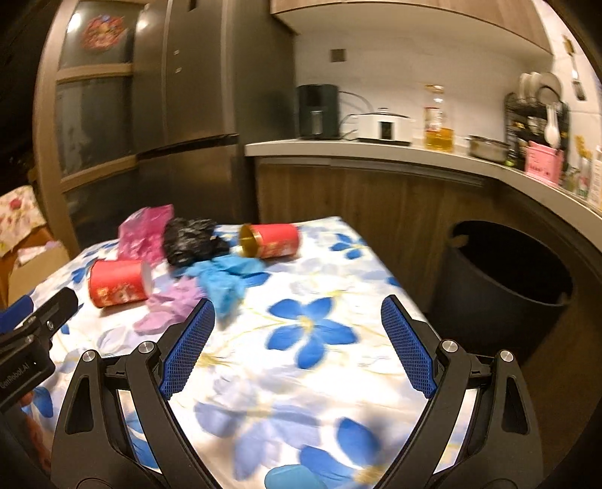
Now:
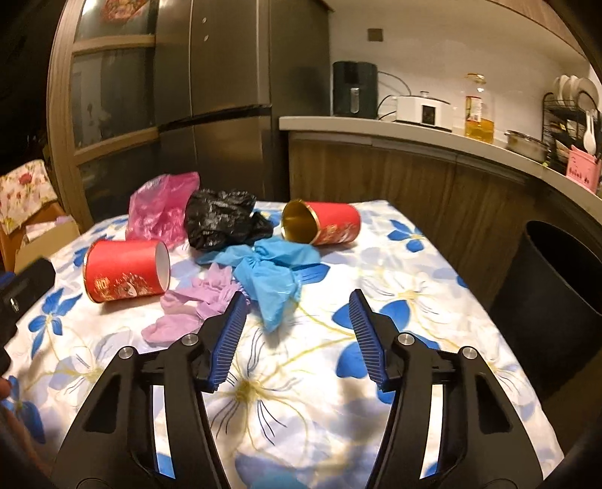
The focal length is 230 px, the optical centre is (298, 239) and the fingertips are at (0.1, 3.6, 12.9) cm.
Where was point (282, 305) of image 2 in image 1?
[229, 302]
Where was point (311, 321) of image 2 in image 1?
[251, 312]
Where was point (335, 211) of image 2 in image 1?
[276, 231]
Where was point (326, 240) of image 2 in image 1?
[269, 254]
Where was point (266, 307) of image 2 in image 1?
[217, 303]
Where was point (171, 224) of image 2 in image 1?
[152, 247]
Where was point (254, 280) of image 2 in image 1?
[210, 285]
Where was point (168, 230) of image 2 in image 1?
[150, 252]
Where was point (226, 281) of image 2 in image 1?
[192, 286]
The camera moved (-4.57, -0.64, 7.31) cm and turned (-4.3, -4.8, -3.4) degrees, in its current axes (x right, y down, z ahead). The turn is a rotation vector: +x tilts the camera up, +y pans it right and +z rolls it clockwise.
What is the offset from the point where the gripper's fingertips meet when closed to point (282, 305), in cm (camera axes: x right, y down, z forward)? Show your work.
Match in image 1: (229, 302)
Lens distortion: too large to triangulate
Estimated depth ≈ 14.7 cm
Right of the camera ≈ -1.0 cm
Down from the camera ≈ 4.4 cm
Offset = (right, down, depth) − fingertips = (-1.0, 4.4, 14.7) − (0.1, 3.6, 12.9) = (-1.1, 0.8, 1.8) cm
Would closing now pinch that exact spot? no
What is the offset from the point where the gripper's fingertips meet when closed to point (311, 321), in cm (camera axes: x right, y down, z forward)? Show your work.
Match in image 1: (251, 312)
Lens distortion: too large to triangulate
Estimated depth ≈ 17.8 cm
Right of the camera ≈ 1.1 cm
Down from the camera ≈ 6.6 cm
Offset = (right, down, depth) − fingertips = (1.1, 6.6, 17.8) − (0.1, 3.6, 12.9) = (1.0, 3.0, 4.9) cm
Would closing now pinch that exact spot? no
